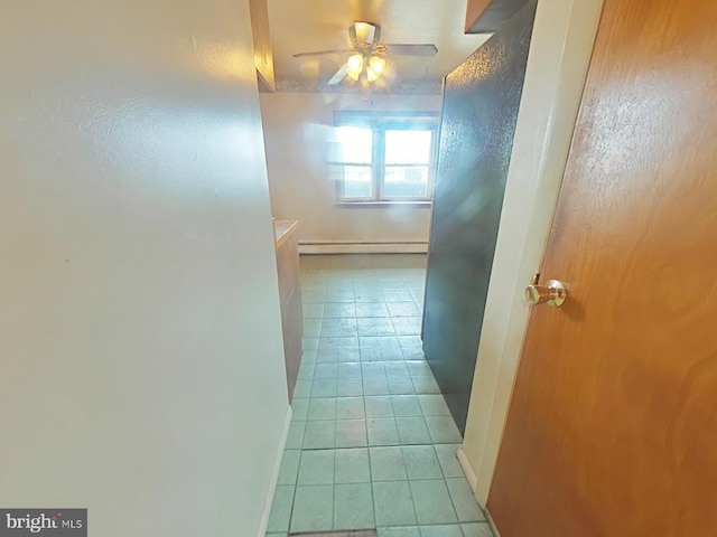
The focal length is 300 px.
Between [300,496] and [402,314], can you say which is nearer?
[300,496]

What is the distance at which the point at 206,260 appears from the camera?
695 mm

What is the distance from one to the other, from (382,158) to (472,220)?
11.1 feet

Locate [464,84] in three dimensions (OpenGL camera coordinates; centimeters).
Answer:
(47, 82, -132)

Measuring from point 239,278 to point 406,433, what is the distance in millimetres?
1199

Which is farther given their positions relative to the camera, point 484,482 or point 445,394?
point 445,394

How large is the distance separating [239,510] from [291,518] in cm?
39

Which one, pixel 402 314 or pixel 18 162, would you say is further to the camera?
pixel 402 314

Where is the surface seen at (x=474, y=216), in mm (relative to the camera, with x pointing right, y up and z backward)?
(500, 225, -1284)

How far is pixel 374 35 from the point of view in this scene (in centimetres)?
256

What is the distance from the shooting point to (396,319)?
2.70 meters

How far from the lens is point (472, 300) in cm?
132

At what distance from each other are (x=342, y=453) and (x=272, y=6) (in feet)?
10.1

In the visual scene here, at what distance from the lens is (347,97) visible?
401cm

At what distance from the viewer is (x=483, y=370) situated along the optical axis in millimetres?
1153

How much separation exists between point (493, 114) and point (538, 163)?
0.39 metres

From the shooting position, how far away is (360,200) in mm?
4535

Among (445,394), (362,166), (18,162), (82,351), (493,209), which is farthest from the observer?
(362,166)

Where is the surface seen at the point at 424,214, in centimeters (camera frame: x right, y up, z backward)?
(101, 84, -458)

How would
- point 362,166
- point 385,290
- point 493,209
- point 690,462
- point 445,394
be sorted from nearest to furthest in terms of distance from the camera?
point 690,462 → point 493,209 → point 445,394 → point 385,290 → point 362,166

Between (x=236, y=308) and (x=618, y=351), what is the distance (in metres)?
0.92

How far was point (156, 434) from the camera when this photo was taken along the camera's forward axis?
511mm

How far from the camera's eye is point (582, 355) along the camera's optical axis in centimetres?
68
